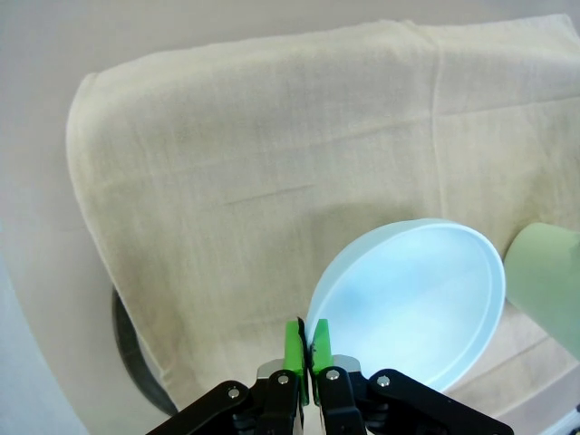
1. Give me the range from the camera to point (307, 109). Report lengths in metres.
0.167 metres
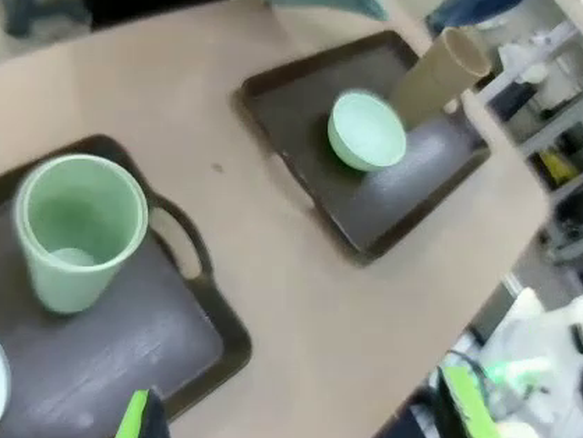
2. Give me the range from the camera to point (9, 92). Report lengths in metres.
0.484 metres
